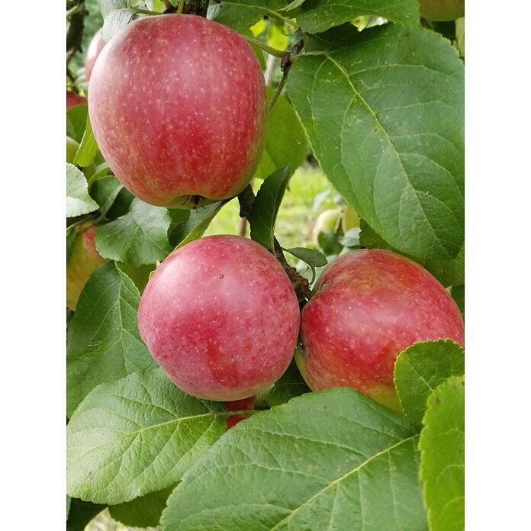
**Does the width of the ripe apple located at 178,109 exceed 6 centimetres? Answer in JSON.**
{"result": true}

**Quick one: depth of the green leaf located at 307,470, in cm? Round it. Answer in JSON.**
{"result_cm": 37}

**Give me the range from the camera to the ripe apple located at 178,109. I need it in cm. Round it. Answer in JSON.**
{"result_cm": 39}

